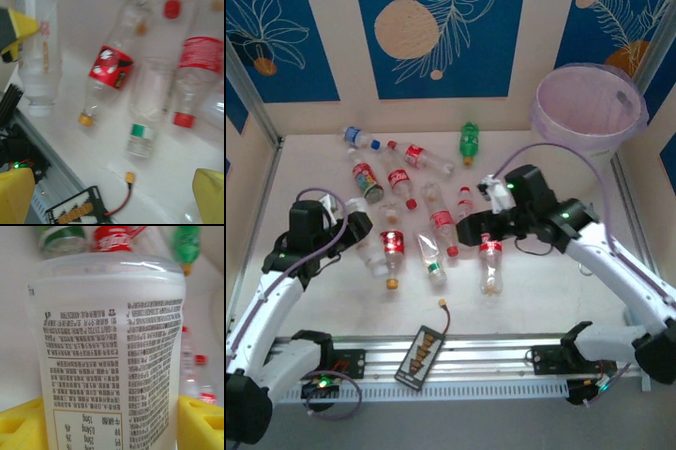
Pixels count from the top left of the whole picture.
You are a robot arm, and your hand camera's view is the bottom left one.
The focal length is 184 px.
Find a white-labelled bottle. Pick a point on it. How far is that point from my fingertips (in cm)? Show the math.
Where the fingertips would meet: pixel (115, 405), depth ≈ 9.4 cm
White-labelled bottle: pixel (112, 347), depth ≈ 6.1 cm
Ahead = object depth − fingertip depth = 6.1 − 9.4 = -3.3 cm
Right of the fingertips ≈ -0.2 cm
Down from the fingertips ≈ -3.2 cm
Total distance = √(ahead² + right² + down²) = √((-3.3)² + (-0.2)² + (-3.2)²) = 4.6 cm
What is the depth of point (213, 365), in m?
0.515
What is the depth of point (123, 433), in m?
0.064
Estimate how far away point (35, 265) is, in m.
0.250
